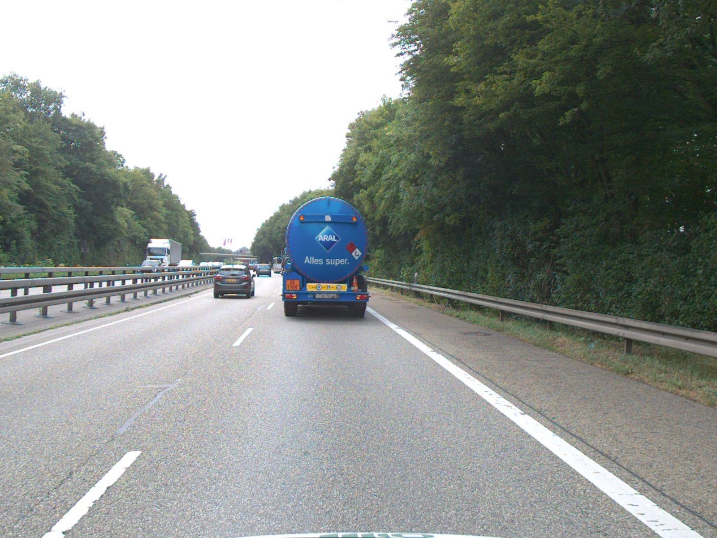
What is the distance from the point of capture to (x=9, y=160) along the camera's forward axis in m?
53.8

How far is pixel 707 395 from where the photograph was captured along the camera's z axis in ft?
29.3

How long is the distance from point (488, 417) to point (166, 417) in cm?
331

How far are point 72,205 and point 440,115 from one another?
62.5m

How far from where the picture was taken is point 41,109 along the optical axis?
73.6 meters

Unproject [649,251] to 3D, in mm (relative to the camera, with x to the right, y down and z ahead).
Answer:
(7004, -401, 17627)

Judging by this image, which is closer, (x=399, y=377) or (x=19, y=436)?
(x=19, y=436)

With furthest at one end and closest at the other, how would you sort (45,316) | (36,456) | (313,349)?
(45,316) → (313,349) → (36,456)

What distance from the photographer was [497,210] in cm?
2789

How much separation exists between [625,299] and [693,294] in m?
2.56

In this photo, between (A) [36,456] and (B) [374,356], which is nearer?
(A) [36,456]

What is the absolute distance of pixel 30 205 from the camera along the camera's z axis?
6631 centimetres

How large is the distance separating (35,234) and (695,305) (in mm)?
62888

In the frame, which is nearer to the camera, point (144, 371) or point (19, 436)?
point (19, 436)

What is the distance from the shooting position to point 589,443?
6.53 meters

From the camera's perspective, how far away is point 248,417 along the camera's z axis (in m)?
7.35

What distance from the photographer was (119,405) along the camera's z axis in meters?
7.81

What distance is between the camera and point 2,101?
182ft

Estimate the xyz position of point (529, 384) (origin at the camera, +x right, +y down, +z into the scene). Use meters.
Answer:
(2.28, 1.46, 9.70)

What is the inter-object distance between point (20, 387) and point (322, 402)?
12.6 ft

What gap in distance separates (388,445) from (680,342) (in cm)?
606

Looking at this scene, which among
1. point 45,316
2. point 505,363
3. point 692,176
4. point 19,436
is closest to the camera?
point 19,436

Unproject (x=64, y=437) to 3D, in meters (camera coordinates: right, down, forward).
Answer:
(-2.63, 1.43, 6.41)
